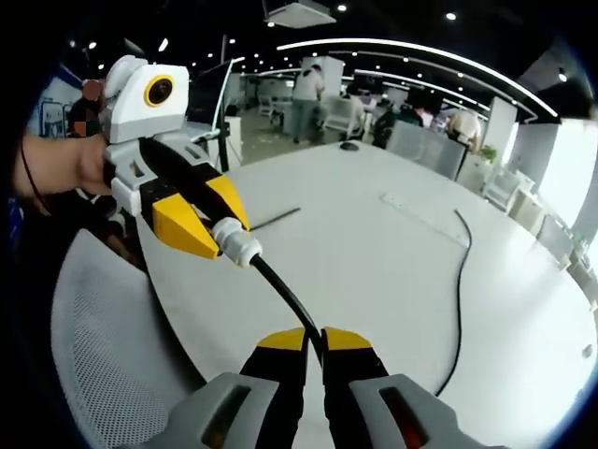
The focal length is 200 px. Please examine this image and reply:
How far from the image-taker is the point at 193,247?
0.332 ft

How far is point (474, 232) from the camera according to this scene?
470mm

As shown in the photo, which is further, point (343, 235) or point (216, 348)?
point (343, 235)

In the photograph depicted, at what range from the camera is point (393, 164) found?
843mm

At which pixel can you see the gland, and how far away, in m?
(235, 241), 0.105 m

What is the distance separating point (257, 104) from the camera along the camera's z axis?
439.5 cm

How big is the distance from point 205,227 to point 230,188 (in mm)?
39

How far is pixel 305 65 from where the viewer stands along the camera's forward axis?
10.107ft

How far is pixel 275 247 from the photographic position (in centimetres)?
36.3

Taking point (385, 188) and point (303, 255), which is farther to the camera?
point (385, 188)

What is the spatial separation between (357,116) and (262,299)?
3059 millimetres

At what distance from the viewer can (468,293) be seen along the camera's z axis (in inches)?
11.60

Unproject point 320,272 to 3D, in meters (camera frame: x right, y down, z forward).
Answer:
(0.022, 0.067, 0.327)

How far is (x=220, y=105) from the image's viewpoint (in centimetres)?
45.6

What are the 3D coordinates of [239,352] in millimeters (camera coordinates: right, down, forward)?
(-87, 153, 210)

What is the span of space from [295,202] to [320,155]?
407mm

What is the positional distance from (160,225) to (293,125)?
3792mm

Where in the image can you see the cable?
(285, 295)

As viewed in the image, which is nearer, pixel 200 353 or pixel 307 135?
pixel 200 353
